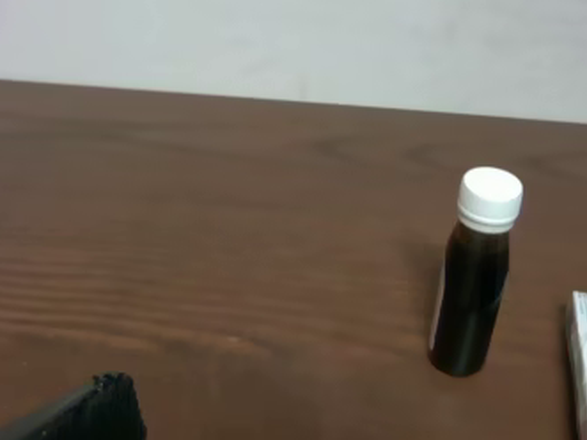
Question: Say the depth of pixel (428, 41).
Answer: Around 55.4 cm.

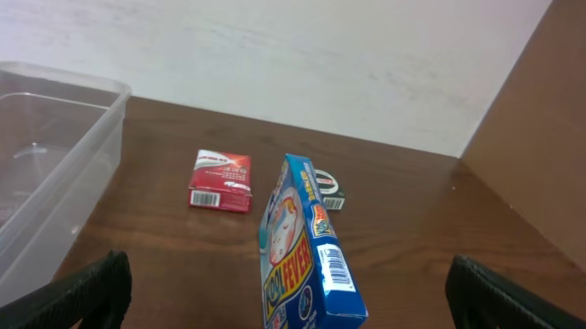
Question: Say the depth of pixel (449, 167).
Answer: Around 68.3 cm.

